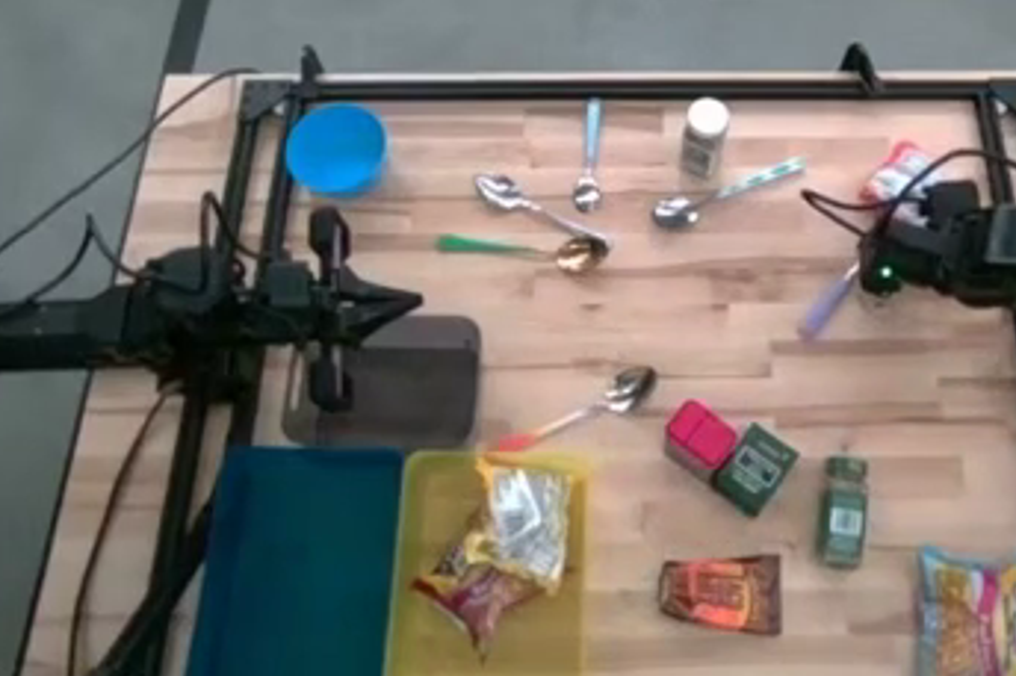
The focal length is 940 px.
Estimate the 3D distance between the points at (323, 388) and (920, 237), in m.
0.556
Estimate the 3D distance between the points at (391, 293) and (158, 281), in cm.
19.8
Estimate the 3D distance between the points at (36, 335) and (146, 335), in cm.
10.5
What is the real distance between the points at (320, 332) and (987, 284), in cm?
59.6
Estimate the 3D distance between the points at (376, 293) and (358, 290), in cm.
1.6
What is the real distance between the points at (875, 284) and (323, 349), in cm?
56.1
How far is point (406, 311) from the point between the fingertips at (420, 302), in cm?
1.6
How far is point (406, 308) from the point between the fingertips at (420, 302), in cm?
1.6
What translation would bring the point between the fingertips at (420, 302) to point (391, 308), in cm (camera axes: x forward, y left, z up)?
-1.3, 2.5, -0.4
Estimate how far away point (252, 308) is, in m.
0.857
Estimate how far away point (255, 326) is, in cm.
85.1
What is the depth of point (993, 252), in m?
0.812
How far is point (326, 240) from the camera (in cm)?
87.9
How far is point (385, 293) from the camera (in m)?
0.882
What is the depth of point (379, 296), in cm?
88.0
